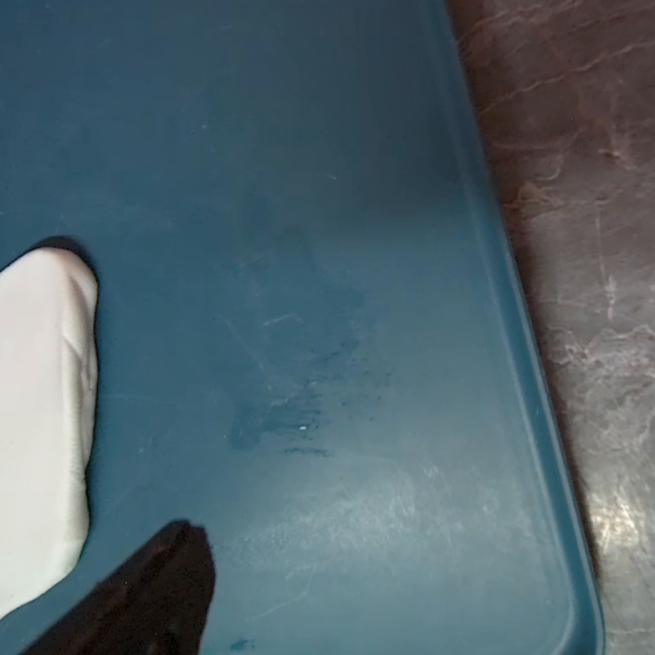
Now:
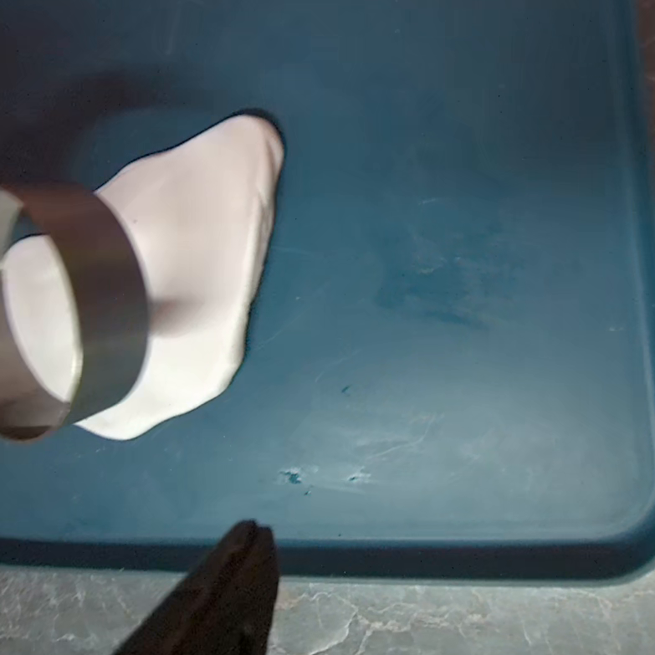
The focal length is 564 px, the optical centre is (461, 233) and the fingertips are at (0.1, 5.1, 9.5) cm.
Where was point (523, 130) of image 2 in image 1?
[363, 224]
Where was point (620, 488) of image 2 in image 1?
[531, 616]
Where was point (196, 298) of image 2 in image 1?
[18, 471]
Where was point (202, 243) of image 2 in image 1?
[13, 406]
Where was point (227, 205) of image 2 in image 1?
[35, 358]
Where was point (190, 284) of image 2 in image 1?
[8, 456]
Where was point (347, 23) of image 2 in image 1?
[147, 123]
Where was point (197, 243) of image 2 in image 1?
[9, 407]
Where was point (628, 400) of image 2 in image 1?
[525, 516]
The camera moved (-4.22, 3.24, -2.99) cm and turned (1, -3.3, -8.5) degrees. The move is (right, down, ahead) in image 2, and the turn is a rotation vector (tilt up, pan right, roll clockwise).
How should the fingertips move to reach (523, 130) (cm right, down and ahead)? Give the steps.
Match in image 1: (363, 224)
Lens distortion: small
With the camera's turn undone = (363, 224) rotated by (-1, 3.3, 8.5) degrees = (398, 222)
Parallax in x = 398 - 523 = -125 px
Pixels from centre = 398 - 461 = -63 px
Depth = (focal length · move right - pixels from centre · move ahead) / parallax = (564 · (-4.22) - (-63) · (-2.99)) / (-125) = (-2380.08 - 188.37) / (-125) = -2568.45 / (-125) = 20.5 cm
Right of the camera ≈ 2.3 cm
Down from the camera ≈ -3.5 cm
Offset = (right, down, depth) - fingertips = (2.3, -3.5, 20.5) - (0.1, 5.1, 9.5) = (2.2, -8.6, 11.0) cm
Between the fingers? no
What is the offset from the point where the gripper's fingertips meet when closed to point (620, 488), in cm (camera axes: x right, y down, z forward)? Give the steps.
Match in image 1: (531, 616)
Lens distortion: small
With the camera's turn undone = (531, 616) rotated by (-1, 3.3, 8.5) degrees = (506, 642)
Parallax in y = 642 - 488 = 154 px
Pixels from centre = 642 - 233 = 409 px
Depth = (focal length · move down - pixels from centre · move ahead) / parallax = (564 · 3.24 - 409 · (-2.99)) / 154 = (1827.36 - (-1222.91)) / 154 = 3050.27 / 154 = 19.8 cm
Right of the camera ≈ 5.6 cm
Down from the camera ≈ 8.4 cm
Offset = (right, down, depth) - fingertips = (5.6, 8.4, 19.8) - (0.1, 5.1, 9.5) = (5.5, 3.3, 10.3) cm
Between the fingers? no
